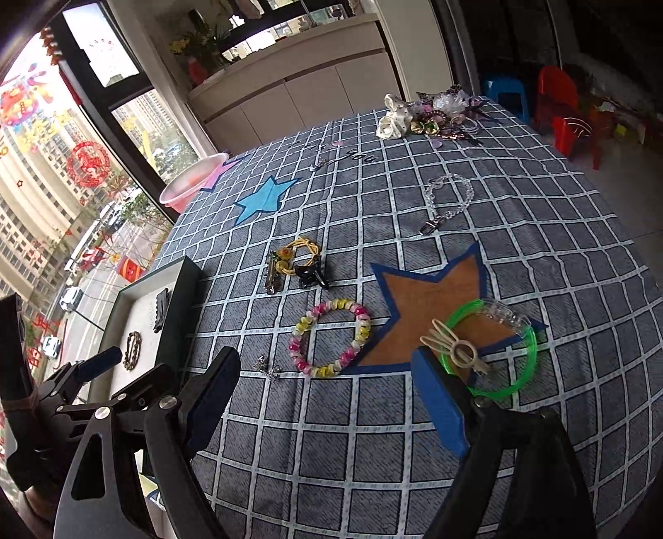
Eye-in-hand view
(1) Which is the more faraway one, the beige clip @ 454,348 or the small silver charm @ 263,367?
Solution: the small silver charm
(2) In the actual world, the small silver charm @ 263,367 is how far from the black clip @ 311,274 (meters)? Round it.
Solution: 0.10 m
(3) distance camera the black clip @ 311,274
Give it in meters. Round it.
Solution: 0.24 m
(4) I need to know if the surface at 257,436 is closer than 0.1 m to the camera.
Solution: no
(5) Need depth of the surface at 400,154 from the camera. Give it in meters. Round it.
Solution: 0.34 m
